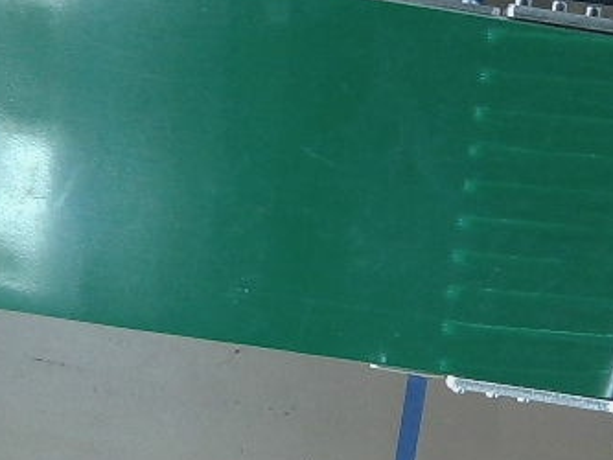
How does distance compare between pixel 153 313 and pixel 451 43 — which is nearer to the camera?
pixel 451 43

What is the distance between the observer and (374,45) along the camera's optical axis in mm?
339

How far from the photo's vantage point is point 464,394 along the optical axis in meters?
0.427

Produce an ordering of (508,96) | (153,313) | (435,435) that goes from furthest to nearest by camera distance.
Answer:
1. (435,435)
2. (153,313)
3. (508,96)

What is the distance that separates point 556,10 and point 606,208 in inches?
3.25

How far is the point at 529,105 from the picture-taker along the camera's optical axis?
0.333 m

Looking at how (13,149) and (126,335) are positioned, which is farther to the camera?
(126,335)

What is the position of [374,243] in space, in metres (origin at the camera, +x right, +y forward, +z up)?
(0.028, 0.350, -0.006)

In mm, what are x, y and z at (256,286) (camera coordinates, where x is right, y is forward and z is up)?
(-20, 359, -23)

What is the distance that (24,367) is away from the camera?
45.5 cm

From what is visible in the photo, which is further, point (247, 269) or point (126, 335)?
point (126, 335)

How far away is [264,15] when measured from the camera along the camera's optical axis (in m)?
0.345

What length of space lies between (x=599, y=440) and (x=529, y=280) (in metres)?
0.131

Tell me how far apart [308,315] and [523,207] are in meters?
0.100

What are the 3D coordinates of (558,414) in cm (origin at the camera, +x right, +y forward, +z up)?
(12.8, 42.1, -9.5)

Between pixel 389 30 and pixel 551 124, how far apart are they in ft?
0.245

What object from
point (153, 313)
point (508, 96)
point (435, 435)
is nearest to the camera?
point (508, 96)

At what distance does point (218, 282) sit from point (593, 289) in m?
0.156

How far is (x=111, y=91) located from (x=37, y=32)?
37mm

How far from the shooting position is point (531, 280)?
1.123ft

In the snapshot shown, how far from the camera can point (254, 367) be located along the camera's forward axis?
439 millimetres

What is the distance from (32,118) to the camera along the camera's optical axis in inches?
14.34

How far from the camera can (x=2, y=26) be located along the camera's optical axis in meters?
0.361
